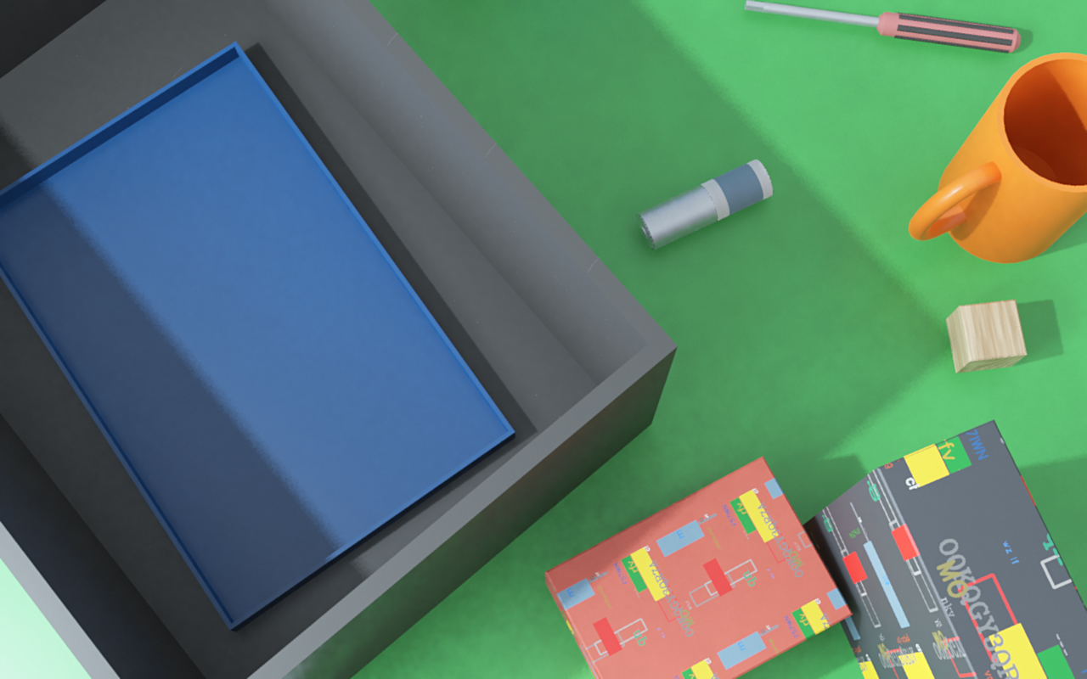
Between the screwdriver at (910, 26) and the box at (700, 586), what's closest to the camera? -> the box
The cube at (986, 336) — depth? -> 76.8 cm
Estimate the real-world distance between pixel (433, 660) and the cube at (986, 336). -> 32.0 cm
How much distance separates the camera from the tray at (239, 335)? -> 79.4 cm
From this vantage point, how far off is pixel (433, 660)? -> 75.9 cm
